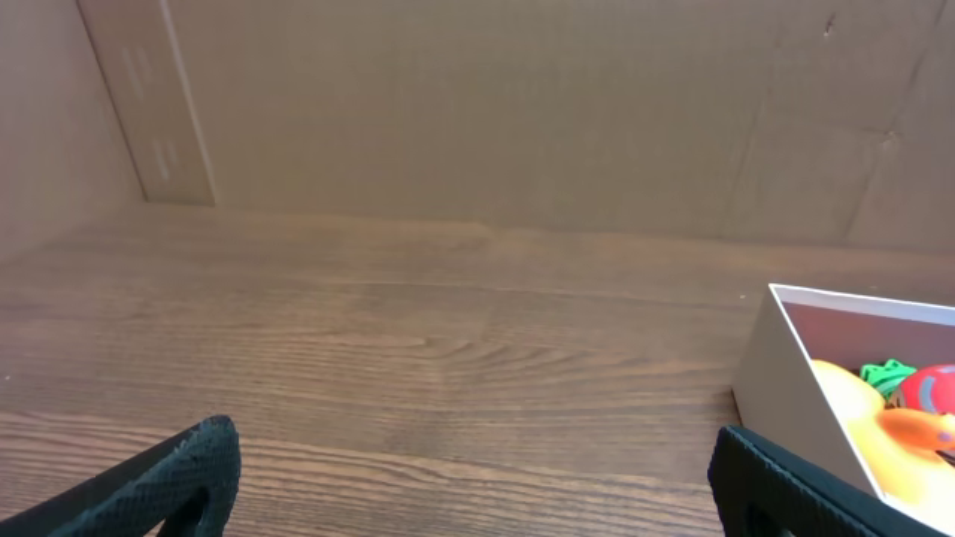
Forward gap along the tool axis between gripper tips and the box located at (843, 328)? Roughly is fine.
20 cm.
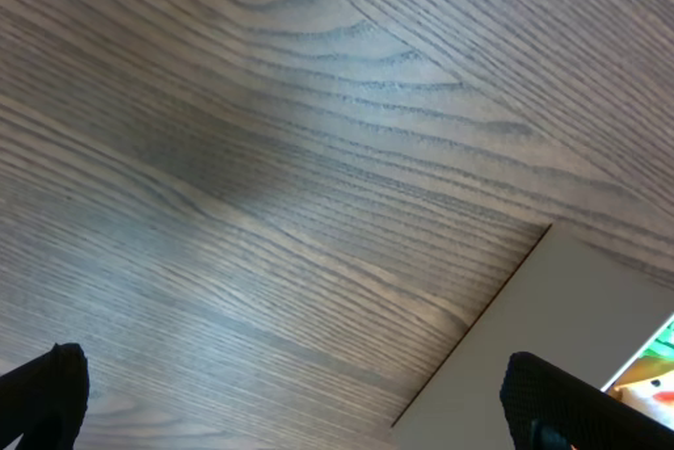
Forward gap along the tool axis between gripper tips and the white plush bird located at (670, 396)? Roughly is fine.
13 cm.
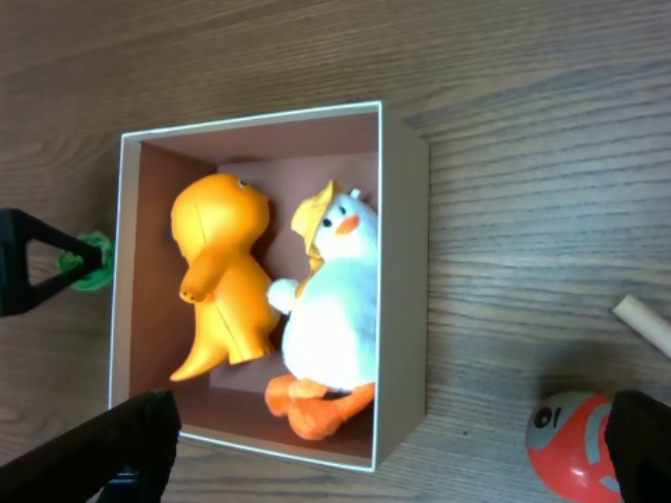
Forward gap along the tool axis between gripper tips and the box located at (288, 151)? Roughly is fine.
27 cm.
